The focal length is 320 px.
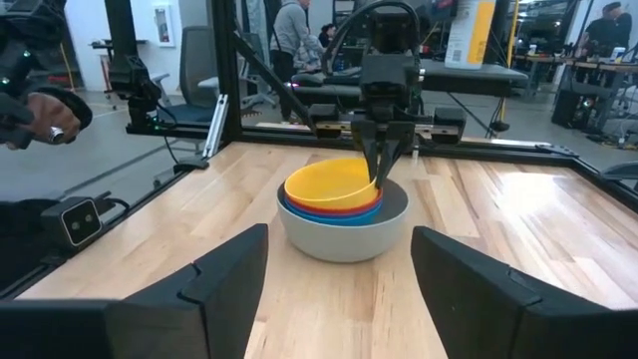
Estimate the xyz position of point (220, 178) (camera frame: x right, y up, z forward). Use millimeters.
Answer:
(-168, 7, 570)

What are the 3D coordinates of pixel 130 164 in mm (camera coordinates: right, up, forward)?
(-1600, 153, 2762)

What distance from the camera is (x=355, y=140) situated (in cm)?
39.7

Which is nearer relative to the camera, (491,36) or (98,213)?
(98,213)

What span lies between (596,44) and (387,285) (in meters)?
4.88

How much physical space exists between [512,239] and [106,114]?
5062 mm

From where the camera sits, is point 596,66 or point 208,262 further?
point 596,66

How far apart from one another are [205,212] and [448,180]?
0.41 m

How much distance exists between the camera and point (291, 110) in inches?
28.52

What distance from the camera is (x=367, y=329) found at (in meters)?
0.28

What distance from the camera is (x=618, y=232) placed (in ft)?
1.42

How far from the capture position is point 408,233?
1.372 feet

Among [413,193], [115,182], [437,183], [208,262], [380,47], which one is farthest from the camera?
[115,182]

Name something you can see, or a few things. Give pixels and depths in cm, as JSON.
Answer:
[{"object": "yellow bowl", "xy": [327, 183], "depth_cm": 41.7}, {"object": "blue bowl", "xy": [343, 219], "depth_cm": 33.3}]

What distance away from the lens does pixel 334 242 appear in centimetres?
33.5

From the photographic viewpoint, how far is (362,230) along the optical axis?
326 millimetres

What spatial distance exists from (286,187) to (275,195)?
5.68 inches

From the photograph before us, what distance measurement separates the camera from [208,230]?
0.42 meters
